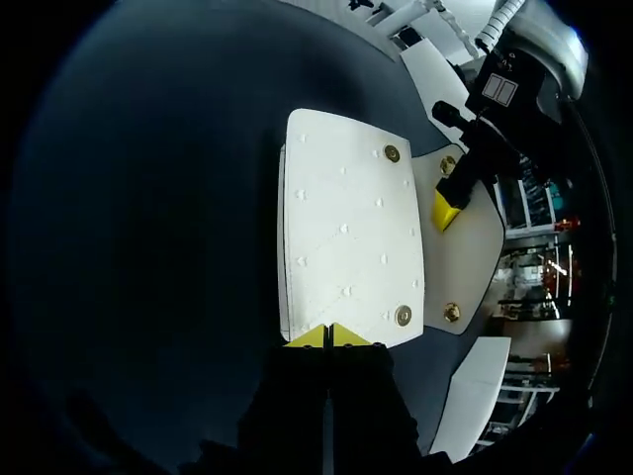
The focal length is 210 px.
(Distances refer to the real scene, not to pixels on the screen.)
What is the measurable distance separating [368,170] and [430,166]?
0.281 feet

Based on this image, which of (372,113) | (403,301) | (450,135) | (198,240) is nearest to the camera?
(198,240)

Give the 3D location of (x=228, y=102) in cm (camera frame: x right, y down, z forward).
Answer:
(-10.4, -14.9, 16.2)

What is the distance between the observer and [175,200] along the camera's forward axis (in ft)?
0.436

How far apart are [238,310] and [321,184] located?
0.120 meters

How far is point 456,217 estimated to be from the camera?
172 mm

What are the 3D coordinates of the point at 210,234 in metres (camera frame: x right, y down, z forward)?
(-0.096, -0.010, 0.150)

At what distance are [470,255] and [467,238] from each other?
1.6cm

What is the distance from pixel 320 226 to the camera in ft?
0.464

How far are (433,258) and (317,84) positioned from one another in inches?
10.96

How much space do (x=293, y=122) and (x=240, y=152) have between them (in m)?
0.061

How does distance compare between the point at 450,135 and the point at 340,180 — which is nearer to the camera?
the point at 340,180

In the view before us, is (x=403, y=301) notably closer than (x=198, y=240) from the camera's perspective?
No

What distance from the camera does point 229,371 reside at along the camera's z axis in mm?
142

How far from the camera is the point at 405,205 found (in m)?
0.183

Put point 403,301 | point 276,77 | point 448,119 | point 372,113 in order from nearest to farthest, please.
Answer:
1. point 448,119
2. point 403,301
3. point 276,77
4. point 372,113

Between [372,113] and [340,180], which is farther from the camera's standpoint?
[372,113]

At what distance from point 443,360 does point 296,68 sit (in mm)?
630

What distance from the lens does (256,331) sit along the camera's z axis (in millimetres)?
163

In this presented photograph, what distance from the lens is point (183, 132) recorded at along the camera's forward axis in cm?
13.5

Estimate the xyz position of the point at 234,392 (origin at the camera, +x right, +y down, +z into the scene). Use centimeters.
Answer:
(-8.4, 13.1, 14.0)

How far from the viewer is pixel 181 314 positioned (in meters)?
0.127

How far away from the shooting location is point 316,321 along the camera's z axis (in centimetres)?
13.3
